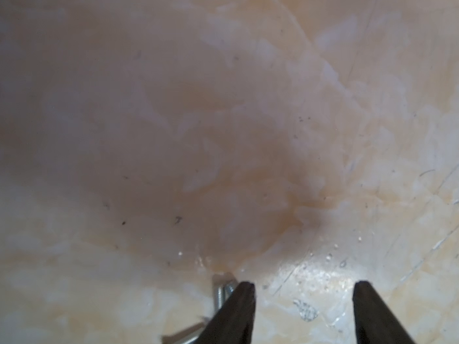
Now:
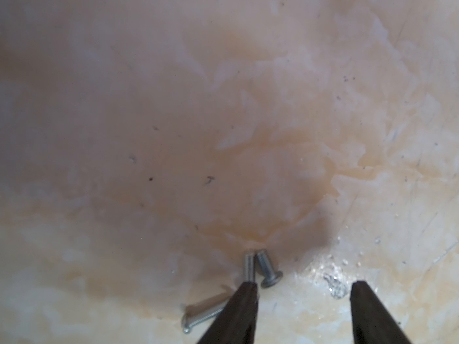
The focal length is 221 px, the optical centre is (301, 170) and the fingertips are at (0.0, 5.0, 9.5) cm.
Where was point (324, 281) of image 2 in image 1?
[294, 306]
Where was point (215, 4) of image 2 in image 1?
[175, 63]
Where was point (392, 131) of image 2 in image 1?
[349, 163]
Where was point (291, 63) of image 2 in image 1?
[249, 109]
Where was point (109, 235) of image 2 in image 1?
[87, 276]
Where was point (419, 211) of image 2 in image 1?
[382, 234]
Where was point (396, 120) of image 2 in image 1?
[352, 153]
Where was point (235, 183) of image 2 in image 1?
[202, 221]
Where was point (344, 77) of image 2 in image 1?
[299, 118]
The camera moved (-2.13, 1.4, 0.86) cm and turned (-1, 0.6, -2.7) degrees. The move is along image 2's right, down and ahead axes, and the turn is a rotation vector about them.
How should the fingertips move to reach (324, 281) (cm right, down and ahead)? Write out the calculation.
Same point in image 1: (294, 306)
Lens distortion: small
Corrected for the turn = (294, 306) rotated by (1, -0.6, 2.7) degrees = (286, 300)
Parallax in x = 286 - 324 = -38 px
Pixels from centre = 286 - 301 = -15 px
Depth = (focal length * move right - pixels from centre * move ahead) / parallax = (221 * (-2.13) - (-15) * 0.86) / (-38) = (-470.73 - (-12.9)) / (-38) = -457.83 / (-38) = 12.0 cm
Right of the camera ≈ 1.3 cm
Down from the camera ≈ 5.7 cm
From the fingertips = (right, down, depth) - fingertips = (1.3, 5.7, 12.0) - (0.0, 5.0, 9.5) = (1.3, 0.7, 2.5) cm
Between the fingers? no
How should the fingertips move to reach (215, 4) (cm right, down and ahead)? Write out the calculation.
Same point in image 1: (175, 63)
Lens distortion: small
Corrected for the turn = (175, 63) rotated by (1, -0.6, 2.7) degrees = (176, 52)
Parallax in y = 52 - 4 = 48 px
Pixels from centre = 52 - 170 = -118 px
Depth = (focal length * move down - pixels from centre * move ahead) / parallax = (221 * 1.4 - (-118) * 0.86) / 48 = (309.4 - (-101.48)) / 48 = 410.88 / 48 = 8.6 cm
Right of the camera ≈ -3.3 cm
Down from the camera ≈ -6.0 cm
From the fingertips = (right, down, depth) - fingertips = (-3.3, -6.0, 8.6) - (0.0, 5.0, 9.5) = (-3.3, -11.0, -0.9) cm
Between the fingers? no
